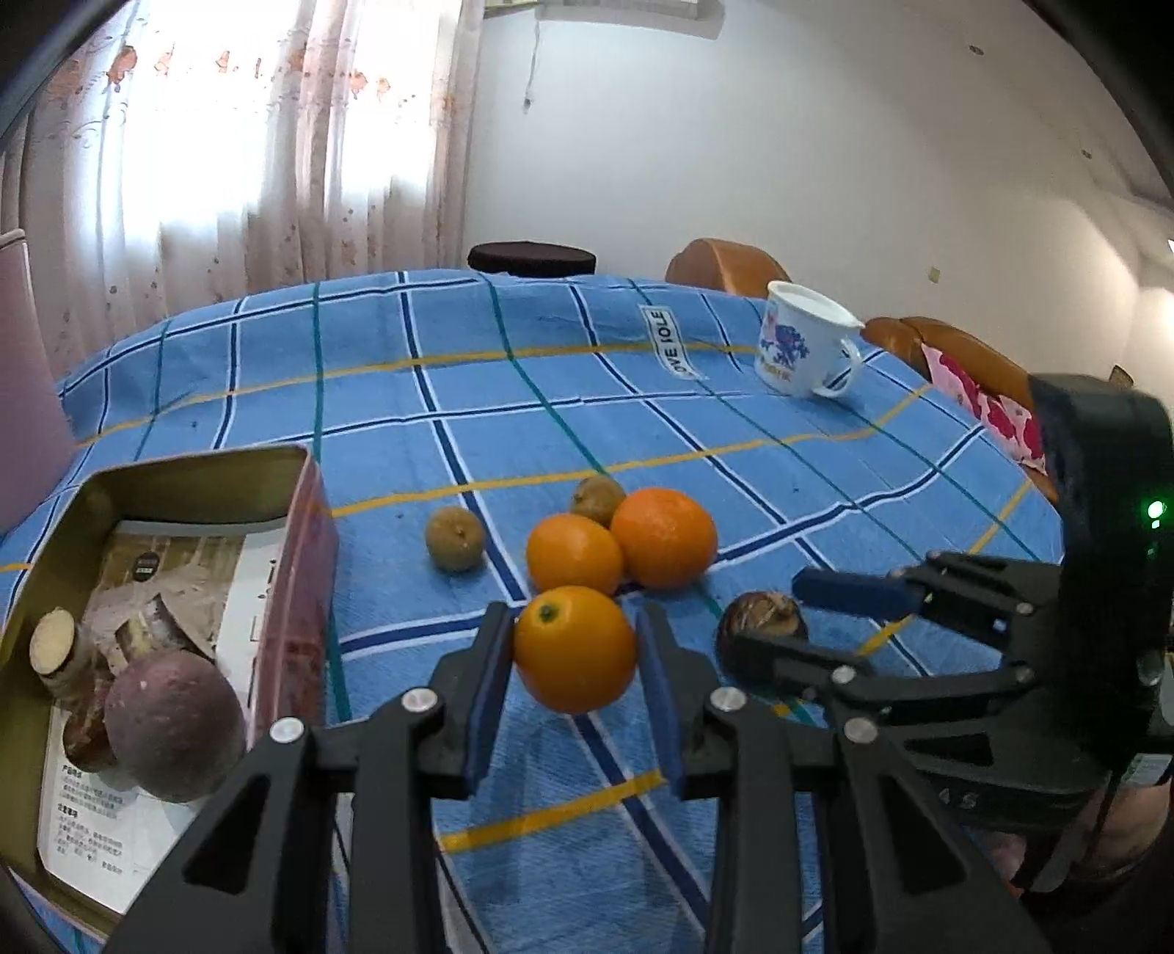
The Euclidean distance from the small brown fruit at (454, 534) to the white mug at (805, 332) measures 35.6 cm.
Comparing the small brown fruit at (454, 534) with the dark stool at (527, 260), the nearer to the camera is the small brown fruit.
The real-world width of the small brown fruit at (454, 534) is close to 2.4 cm.
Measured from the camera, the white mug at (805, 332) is 35.1 cm away.
